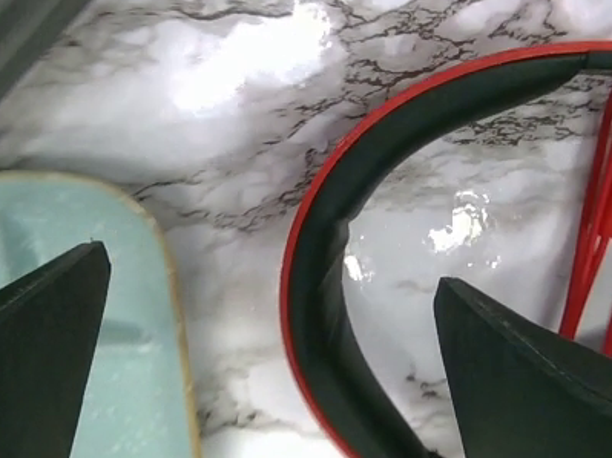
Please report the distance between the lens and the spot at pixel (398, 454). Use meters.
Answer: 0.195
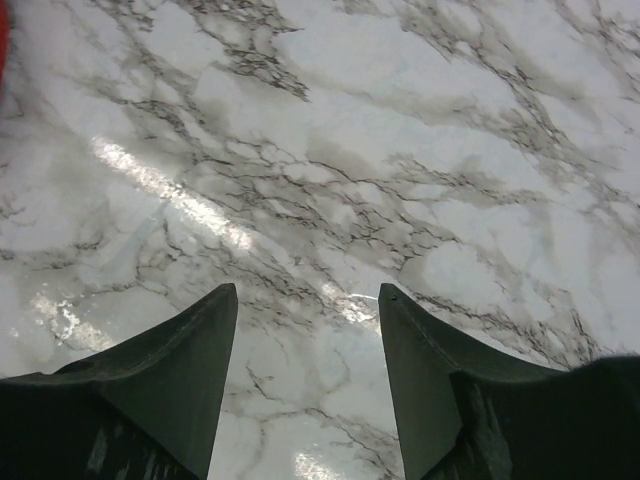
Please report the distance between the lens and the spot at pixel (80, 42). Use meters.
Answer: 0.272
